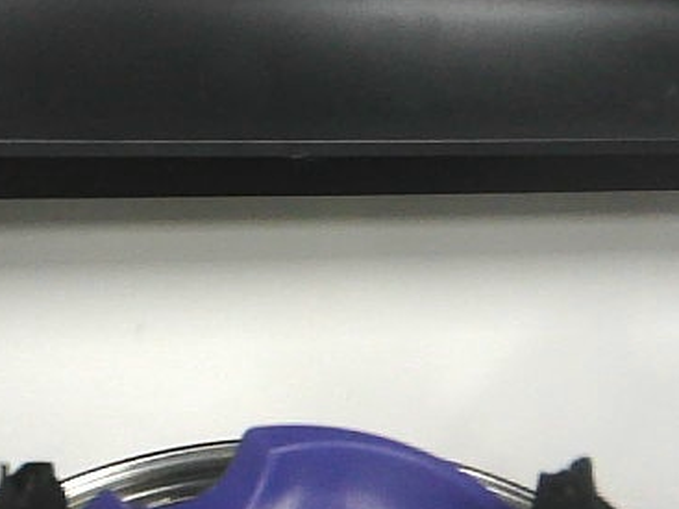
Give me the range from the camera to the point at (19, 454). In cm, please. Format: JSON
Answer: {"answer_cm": 41.7}
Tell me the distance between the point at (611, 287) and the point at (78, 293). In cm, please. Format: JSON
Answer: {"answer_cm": 26.5}
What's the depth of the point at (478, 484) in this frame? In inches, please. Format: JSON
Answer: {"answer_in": 4.8}
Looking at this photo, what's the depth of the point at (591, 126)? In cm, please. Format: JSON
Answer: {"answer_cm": 39.1}
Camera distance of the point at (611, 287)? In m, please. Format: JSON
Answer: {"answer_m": 0.473}
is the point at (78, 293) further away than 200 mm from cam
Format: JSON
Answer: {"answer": true}
